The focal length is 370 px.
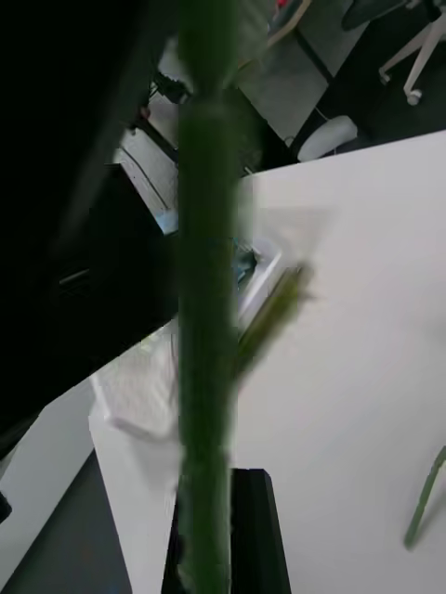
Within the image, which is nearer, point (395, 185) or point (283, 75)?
point (395, 185)

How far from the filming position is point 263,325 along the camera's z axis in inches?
21.70

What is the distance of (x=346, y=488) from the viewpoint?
1.084 ft

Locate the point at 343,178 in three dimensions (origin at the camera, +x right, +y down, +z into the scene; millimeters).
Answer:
(205, -196, 596)

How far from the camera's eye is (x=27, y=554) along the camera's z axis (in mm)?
2387

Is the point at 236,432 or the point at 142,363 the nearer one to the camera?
the point at 236,432

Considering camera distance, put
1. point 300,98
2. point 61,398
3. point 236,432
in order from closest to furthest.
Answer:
1. point 236,432
2. point 61,398
3. point 300,98

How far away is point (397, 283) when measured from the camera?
408mm

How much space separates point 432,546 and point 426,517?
1.8 centimetres

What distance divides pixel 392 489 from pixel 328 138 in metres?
2.21

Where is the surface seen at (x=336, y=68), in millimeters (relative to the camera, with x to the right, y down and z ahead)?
(858, -1670, 2618)

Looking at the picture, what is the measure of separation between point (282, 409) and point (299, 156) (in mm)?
2156

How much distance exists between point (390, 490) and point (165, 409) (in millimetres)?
385

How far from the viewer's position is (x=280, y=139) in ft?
5.53

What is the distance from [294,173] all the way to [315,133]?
1725 mm

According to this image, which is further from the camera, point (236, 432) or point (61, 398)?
point (61, 398)

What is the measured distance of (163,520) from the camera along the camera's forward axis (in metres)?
0.49

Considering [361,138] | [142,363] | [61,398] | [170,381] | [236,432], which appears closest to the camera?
[236,432]

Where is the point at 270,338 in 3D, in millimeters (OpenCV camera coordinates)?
(75, 57, 522)

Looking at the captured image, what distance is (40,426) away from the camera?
2.21 meters

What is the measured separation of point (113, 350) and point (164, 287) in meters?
0.02

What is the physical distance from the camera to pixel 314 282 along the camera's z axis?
0.51 metres

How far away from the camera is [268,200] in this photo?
0.76m
